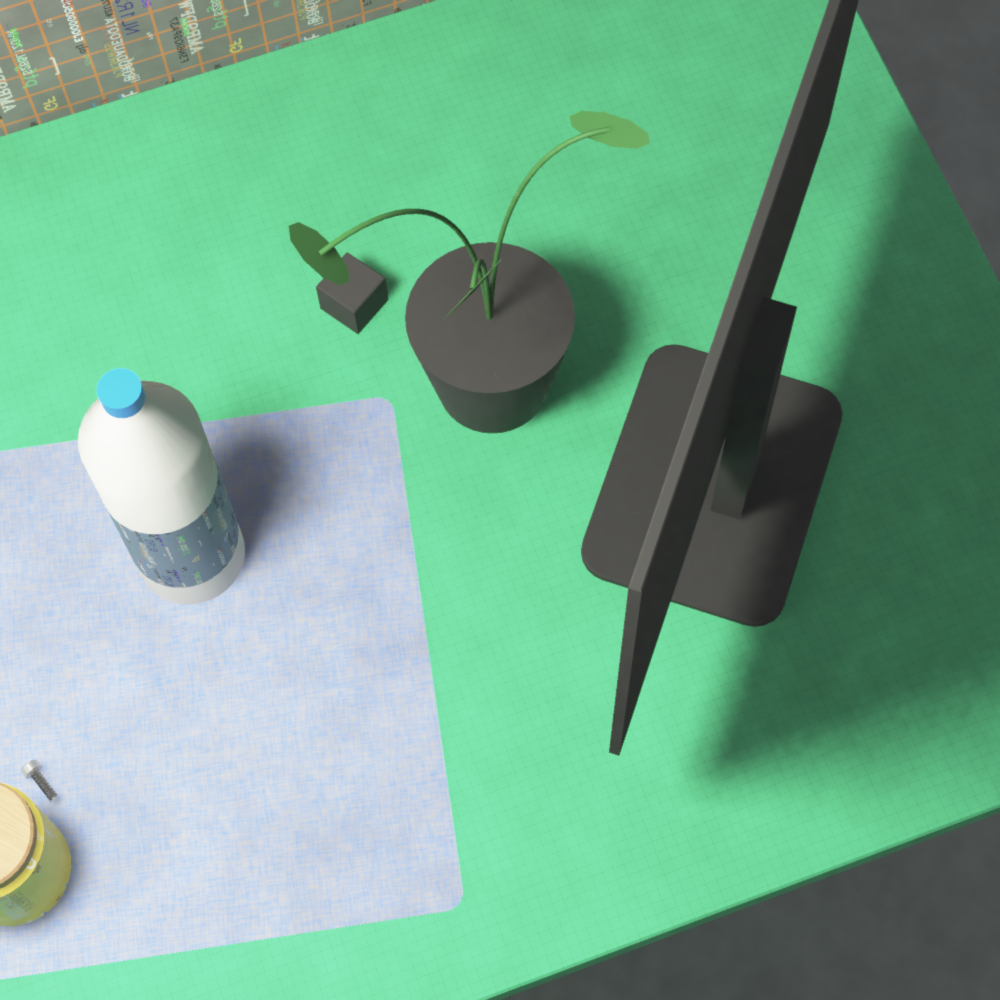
the point at column 219, row 556 z distance from camera (m)	1.60
camera depth of the bottle @ column 162, row 487 (m)	1.44
distance from camera to the monitor @ column 735, row 409 (m)	1.48
the cube @ column 354, row 295 depth (from camera) (m)	1.71
the bolt @ column 39, row 779 depth value (m)	1.59
Euclidean the bolt @ column 39, row 779–the monitor @ column 735, row 409 (m)	0.61
depth of the point at column 841, row 709 (m)	1.61
measured depth of the point at column 321, row 203 (m)	1.79
